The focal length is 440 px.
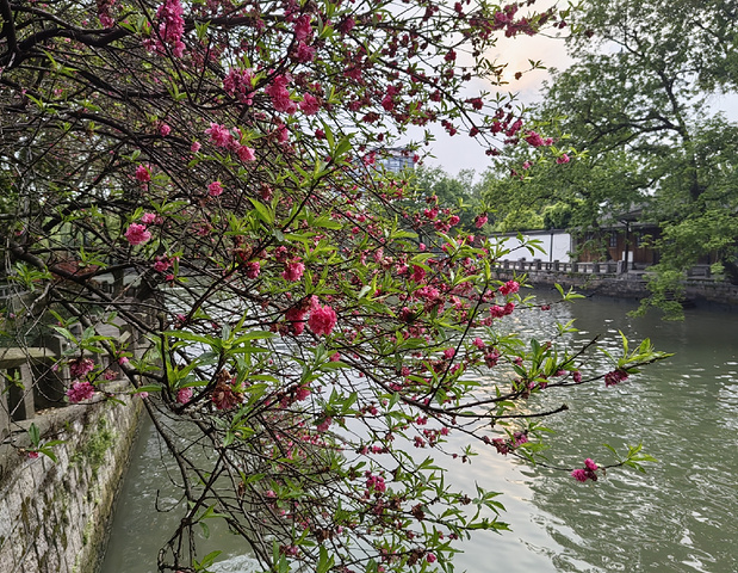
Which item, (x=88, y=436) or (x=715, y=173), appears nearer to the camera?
(x=88, y=436)

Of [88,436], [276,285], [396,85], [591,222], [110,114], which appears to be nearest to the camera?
[276,285]

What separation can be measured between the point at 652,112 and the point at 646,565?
1626 centimetres

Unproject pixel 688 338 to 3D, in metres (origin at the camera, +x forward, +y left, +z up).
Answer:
(15.33, -11.10, -1.80)

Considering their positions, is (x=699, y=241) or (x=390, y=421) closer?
(x=390, y=421)

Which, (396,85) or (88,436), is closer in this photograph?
(396,85)

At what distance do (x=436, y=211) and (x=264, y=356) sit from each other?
7.27 ft

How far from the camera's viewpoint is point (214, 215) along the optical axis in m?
2.67

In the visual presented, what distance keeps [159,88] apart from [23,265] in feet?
5.33

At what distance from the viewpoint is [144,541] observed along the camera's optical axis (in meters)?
4.95

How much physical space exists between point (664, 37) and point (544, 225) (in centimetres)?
2397

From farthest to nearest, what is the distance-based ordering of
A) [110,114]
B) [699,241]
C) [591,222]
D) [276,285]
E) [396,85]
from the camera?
[591,222], [699,241], [110,114], [396,85], [276,285]

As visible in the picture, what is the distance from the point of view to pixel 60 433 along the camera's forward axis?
374 cm

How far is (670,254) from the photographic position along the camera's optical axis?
1471 centimetres

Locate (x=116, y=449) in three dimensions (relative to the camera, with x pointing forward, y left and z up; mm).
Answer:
(5781, 3313, -2133)

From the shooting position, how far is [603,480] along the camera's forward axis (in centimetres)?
657

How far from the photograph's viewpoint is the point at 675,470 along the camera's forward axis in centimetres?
679

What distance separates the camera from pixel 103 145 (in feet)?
15.1

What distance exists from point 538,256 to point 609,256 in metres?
8.68

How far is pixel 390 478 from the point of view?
5.87m

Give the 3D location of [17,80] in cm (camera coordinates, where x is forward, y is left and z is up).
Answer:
(387, 308, 180)

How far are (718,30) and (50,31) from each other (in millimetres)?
19264

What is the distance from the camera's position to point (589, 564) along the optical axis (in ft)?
16.1
